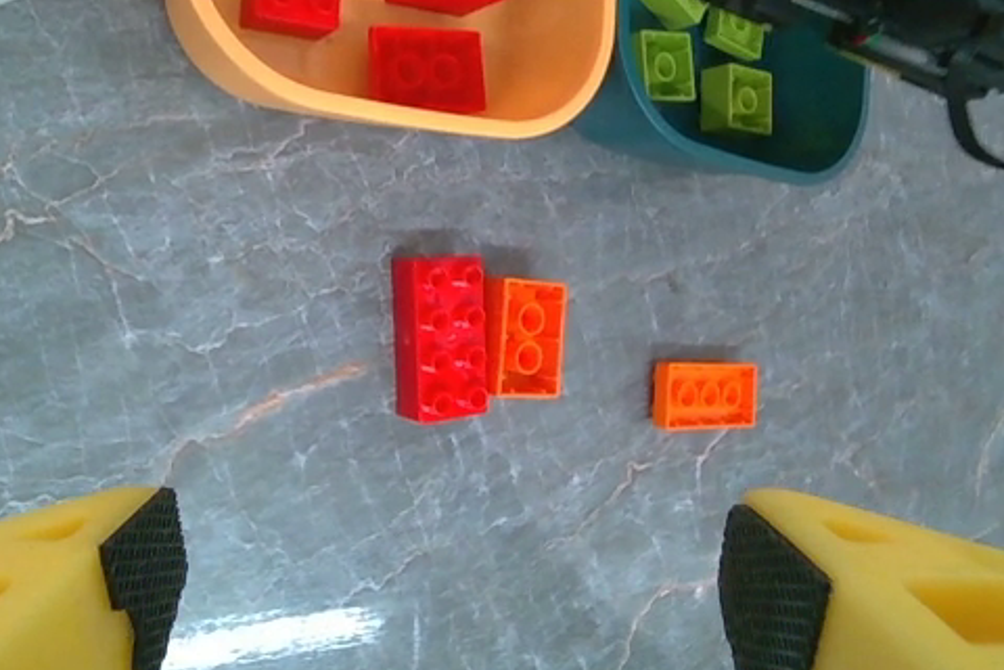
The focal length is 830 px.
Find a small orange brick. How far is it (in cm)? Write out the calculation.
Location: (530, 336)
Opposite edges: (528, 279), (528, 398)
Span in the image = 398 − 279 = 119 px
True span ≈ 4.9 cm
Depth = focal length × true span ÷ span in the image = 830 × 4.9 ÷ 119 = 34.2 cm
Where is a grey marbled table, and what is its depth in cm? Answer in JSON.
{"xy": [32, 260], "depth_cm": 26.4}
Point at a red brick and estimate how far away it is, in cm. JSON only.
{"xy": [444, 336], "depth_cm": 32.1}
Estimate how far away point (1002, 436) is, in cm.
58.0
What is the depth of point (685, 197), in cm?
42.1
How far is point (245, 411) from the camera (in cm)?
29.8
